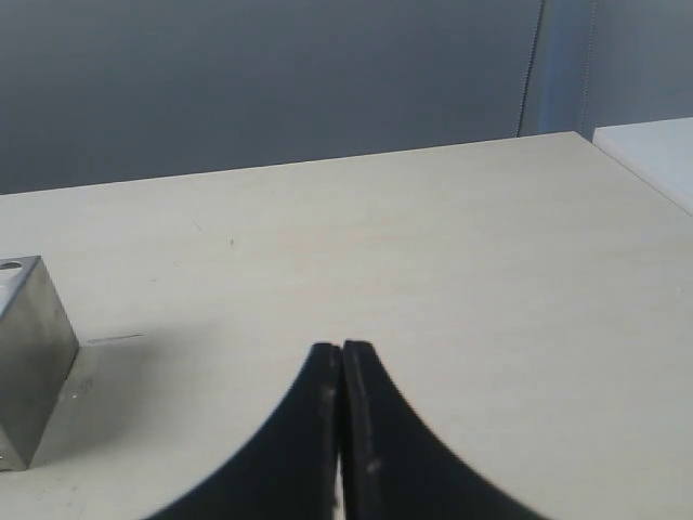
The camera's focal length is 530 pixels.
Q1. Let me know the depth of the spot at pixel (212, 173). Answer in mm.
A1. approx. 673 mm

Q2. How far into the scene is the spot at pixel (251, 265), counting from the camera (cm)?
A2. approx. 50 cm

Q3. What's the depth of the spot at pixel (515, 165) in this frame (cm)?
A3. approx. 63 cm

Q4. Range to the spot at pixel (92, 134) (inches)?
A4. approx. 34 in

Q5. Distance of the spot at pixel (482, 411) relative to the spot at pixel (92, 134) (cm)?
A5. approx. 76 cm

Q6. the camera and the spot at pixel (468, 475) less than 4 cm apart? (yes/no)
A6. no

